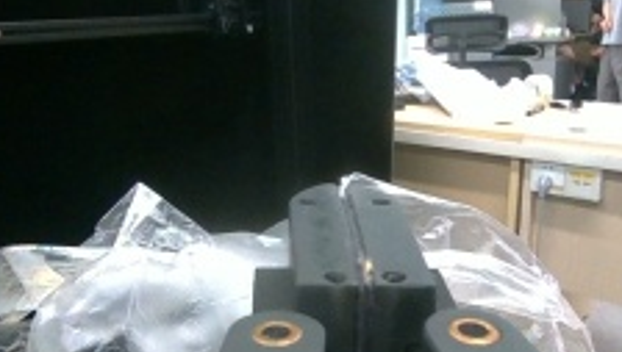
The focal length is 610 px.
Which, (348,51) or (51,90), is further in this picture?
(348,51)

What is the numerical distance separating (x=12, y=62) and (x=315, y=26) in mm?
666

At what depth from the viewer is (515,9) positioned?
4.704 m

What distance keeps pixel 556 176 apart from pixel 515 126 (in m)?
0.206

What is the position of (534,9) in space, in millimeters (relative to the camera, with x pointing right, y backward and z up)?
(1686, -4686, 1259)

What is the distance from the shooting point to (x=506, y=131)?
1620mm

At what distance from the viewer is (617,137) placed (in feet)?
4.945

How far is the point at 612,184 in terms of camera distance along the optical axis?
4.830 ft

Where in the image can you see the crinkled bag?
(115, 320)

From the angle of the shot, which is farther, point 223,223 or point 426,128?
point 426,128

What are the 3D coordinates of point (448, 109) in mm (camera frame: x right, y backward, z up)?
(424, -1906, 206)

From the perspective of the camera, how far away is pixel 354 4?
1358 millimetres

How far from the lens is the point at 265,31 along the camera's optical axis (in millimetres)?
1458

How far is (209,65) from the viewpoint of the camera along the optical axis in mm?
1395

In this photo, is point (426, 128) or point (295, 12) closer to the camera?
point (295, 12)

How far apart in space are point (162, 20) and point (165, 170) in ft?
1.087

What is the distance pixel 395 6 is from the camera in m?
1.304

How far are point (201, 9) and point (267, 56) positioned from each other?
0.207 meters
